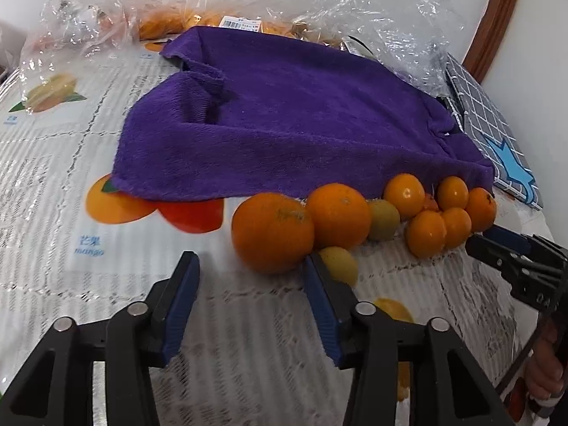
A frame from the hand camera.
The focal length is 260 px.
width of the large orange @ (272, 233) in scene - 3.9 cm
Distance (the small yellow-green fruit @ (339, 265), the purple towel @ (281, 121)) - 13.3 cm
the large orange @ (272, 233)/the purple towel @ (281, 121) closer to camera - The large orange
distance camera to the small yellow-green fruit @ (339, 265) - 11.9 cm
